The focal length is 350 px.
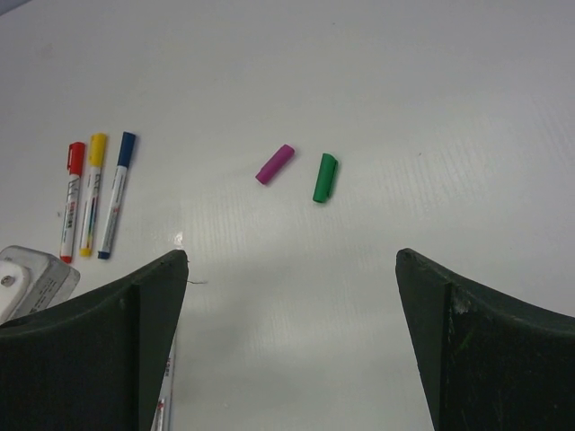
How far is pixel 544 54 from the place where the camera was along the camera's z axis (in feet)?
0.89

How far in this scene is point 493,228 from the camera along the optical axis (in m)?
0.25

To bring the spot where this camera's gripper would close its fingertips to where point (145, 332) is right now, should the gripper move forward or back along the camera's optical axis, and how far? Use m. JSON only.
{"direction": "back", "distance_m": 0.042}

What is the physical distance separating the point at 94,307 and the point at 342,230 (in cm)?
22.2

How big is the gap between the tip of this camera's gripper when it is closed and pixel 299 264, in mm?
145

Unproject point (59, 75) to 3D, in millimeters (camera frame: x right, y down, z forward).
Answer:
(-309, -191, 460)

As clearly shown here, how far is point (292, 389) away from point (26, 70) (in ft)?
1.80

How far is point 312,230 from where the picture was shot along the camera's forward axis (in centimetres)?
29.7

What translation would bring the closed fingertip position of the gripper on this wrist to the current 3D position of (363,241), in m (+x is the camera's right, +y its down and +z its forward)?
(0.057, 0.002, 0.131)

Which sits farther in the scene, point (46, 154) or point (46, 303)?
point (46, 154)

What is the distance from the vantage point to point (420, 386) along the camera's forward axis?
24.3 cm

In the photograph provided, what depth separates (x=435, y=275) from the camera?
109mm

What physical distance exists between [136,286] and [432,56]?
1.000 ft

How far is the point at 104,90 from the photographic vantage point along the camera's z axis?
0.42 m

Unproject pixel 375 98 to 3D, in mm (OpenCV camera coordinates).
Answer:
(72, -107, 308)

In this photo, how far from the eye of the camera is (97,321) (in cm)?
8.2

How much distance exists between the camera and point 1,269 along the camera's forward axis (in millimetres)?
174

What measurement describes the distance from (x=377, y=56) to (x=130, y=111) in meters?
0.28

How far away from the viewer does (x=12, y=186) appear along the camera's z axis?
1.419 feet

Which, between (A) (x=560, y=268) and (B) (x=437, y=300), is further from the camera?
(A) (x=560, y=268)

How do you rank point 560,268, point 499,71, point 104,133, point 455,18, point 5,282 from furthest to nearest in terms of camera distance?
point 104,133 → point 455,18 → point 499,71 → point 560,268 → point 5,282

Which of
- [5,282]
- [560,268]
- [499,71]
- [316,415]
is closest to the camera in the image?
[5,282]

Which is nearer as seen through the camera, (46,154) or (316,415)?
(316,415)

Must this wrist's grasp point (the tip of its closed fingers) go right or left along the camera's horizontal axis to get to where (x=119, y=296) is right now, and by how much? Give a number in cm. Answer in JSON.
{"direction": "left", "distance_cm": 4.6}

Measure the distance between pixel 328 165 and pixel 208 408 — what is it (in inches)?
8.75

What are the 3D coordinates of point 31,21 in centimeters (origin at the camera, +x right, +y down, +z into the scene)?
(-38.6, -29.4, 51.5)

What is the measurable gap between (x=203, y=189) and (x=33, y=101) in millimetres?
314
